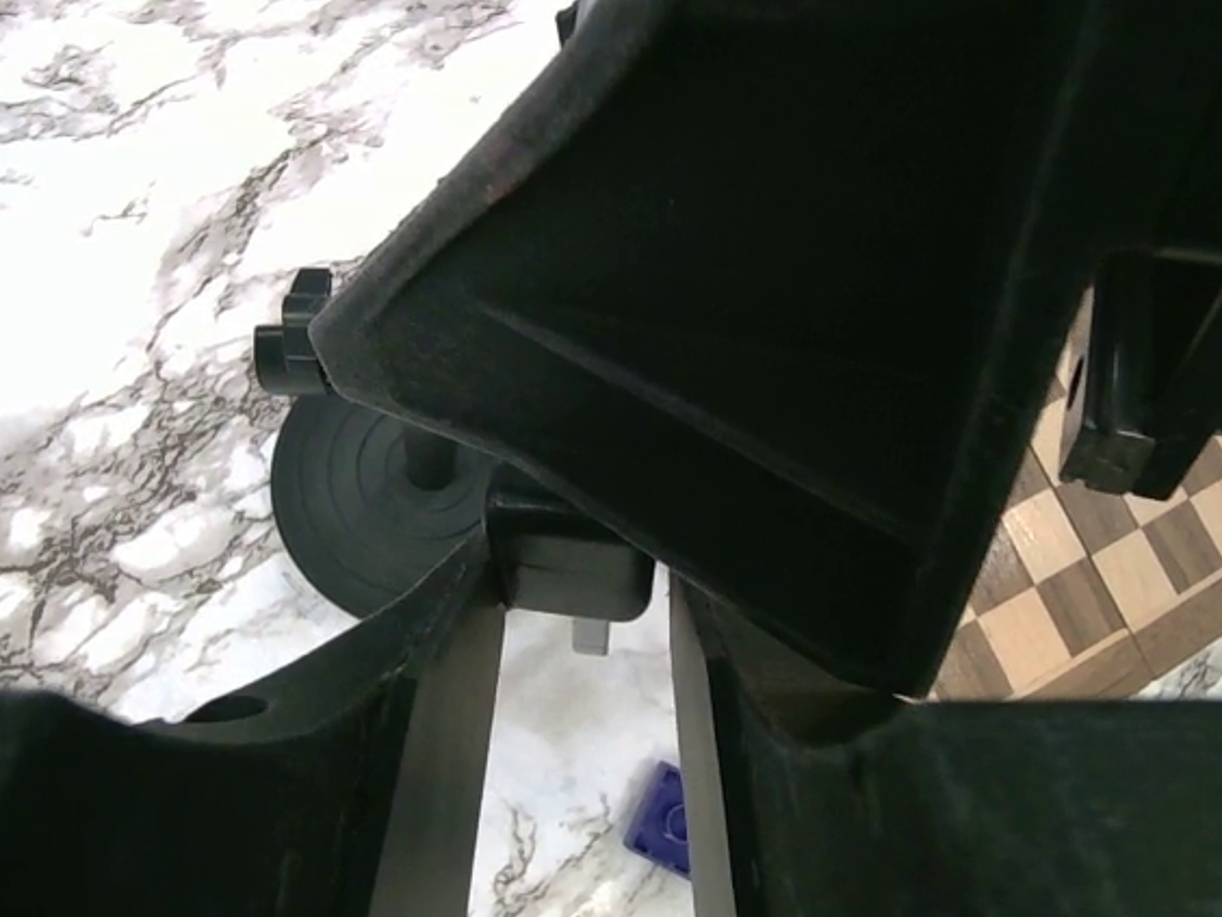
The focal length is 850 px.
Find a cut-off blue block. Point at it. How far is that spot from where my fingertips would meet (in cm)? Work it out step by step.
Where the fingertips would meet: pixel (586, 555), depth: about 14.9 cm
Cut-off blue block: pixel (657, 837), depth: about 29.4 cm
Forward = object depth - fingertip depth = 29.4 - 14.9 = 14.5 cm
Right of the fingertips: about 1.8 cm
Down from the fingertips: about 11.7 cm
Straight-line distance = sqrt(forward^2 + right^2 + down^2) = sqrt(14.5^2 + 1.8^2 + 11.7^2) = 18.7 cm
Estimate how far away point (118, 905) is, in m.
0.040
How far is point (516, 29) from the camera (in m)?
0.374
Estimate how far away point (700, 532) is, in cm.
8.7
